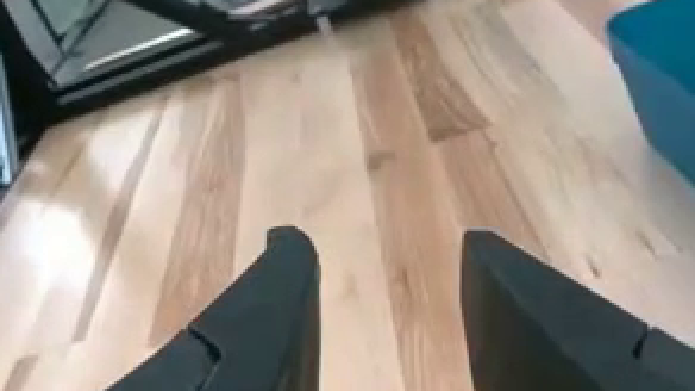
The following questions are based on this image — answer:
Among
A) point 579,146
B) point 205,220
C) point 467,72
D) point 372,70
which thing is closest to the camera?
point 579,146

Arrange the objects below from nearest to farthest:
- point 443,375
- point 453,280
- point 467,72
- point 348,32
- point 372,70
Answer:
1. point 443,375
2. point 453,280
3. point 467,72
4. point 372,70
5. point 348,32

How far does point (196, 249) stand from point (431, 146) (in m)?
0.161

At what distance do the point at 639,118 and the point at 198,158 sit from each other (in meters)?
0.320

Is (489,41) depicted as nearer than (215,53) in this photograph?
Yes

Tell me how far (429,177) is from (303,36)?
1.085ft

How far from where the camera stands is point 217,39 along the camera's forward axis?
761 millimetres

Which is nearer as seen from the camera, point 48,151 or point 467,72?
point 467,72

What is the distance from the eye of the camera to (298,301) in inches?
3.30

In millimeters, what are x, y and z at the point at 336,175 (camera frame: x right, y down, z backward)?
(-7, -14, -504)

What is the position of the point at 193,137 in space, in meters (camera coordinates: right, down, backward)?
(-0.127, -0.049, -0.638)

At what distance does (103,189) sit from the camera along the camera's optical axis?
0.610 m

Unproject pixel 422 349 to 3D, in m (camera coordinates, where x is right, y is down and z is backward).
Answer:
(0.033, 0.067, -0.351)

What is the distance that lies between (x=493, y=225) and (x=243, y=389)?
351 millimetres

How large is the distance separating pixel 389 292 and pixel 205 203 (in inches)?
7.44

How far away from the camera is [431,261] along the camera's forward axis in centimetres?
39.9

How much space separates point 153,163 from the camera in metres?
0.617

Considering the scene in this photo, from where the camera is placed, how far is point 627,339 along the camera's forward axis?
75 mm

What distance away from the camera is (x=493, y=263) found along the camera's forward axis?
9.6 cm

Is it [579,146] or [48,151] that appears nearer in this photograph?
[579,146]

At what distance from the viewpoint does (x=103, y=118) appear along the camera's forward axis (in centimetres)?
74.4

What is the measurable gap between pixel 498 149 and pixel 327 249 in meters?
0.119

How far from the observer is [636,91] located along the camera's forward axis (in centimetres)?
39.6
